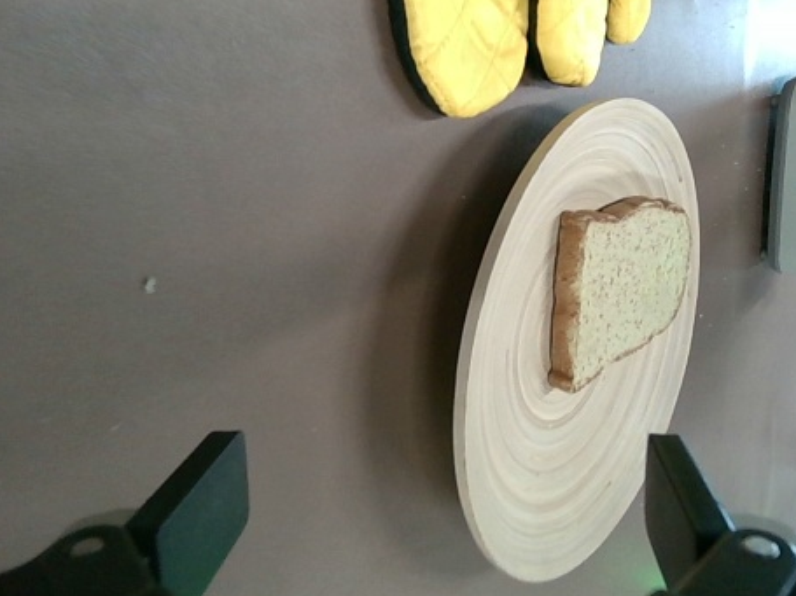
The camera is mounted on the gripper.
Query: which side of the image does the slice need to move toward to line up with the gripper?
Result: left
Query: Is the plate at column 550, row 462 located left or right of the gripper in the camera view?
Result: right
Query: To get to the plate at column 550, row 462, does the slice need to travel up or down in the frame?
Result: down
